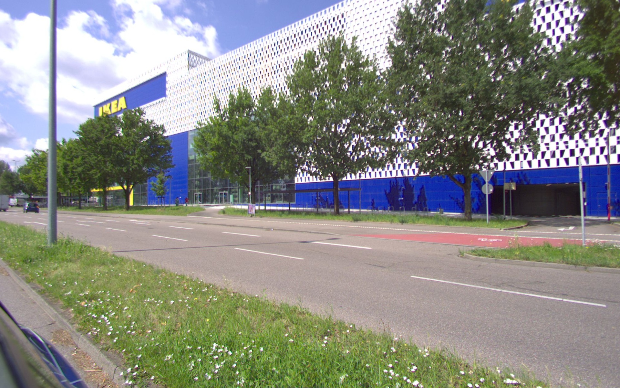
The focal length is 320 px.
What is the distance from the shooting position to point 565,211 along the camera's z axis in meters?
37.0

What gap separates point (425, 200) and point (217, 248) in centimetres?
3186

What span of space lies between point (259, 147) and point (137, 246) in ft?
78.0

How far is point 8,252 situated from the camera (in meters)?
7.80

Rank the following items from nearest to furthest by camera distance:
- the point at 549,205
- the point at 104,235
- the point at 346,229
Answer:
the point at 104,235 → the point at 346,229 → the point at 549,205

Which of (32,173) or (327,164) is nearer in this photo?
(327,164)

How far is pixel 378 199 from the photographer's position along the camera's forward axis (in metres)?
41.2

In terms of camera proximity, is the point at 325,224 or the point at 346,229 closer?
the point at 346,229

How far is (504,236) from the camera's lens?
1429 centimetres

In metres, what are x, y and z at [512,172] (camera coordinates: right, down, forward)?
(20.94, -2.05, 32.60)

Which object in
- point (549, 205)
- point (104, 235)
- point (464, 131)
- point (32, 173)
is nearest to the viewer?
point (104, 235)

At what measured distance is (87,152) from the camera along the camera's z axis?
4526 cm

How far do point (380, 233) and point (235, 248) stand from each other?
880 cm

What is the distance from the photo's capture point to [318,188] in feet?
154

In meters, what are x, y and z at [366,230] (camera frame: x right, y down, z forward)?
(3.52, 2.05, 18.33)

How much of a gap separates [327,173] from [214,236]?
14.0m

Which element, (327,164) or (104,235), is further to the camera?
(327,164)

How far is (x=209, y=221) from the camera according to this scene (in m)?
27.5

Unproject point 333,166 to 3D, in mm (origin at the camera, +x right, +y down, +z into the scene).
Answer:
(2418, -2243, 27704)

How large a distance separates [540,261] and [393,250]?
402cm

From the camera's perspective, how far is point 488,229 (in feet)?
56.8

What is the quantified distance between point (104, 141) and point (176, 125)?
27917 mm

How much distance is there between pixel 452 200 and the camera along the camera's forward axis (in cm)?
3594
